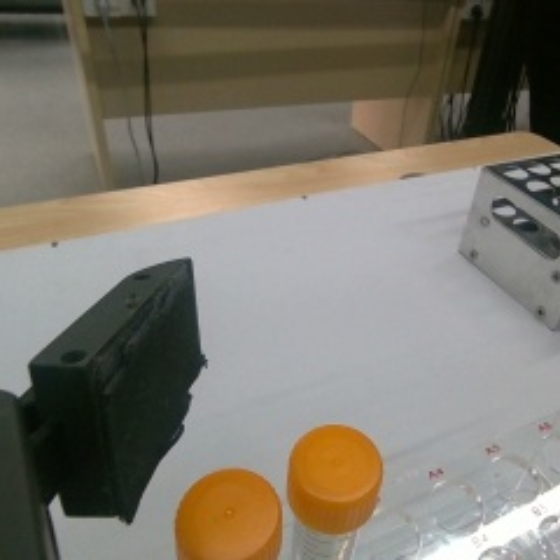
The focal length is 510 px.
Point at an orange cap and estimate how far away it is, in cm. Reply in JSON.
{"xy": [229, 514], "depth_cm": 9.8}
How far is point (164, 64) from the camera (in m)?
1.396
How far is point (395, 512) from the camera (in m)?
0.156
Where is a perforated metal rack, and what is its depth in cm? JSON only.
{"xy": [549, 227], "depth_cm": 32.1}
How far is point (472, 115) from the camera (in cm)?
158.5
